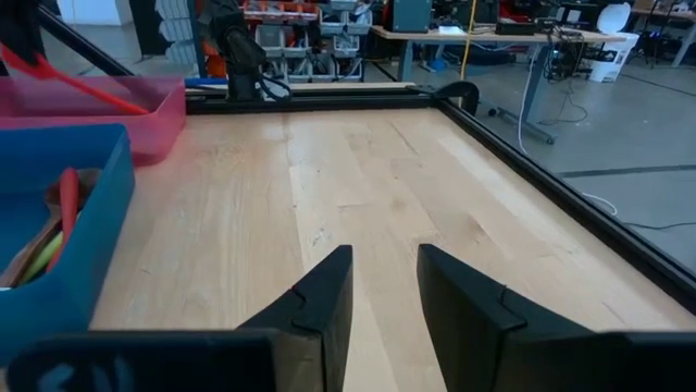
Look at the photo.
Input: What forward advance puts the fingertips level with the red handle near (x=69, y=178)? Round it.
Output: 25 cm in the pointing direction.
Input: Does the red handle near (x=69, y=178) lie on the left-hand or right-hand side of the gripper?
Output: Looks like left.
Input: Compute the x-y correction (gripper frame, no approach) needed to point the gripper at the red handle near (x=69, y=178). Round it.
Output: The gripper should go 30 cm to the left and 5 cm down.
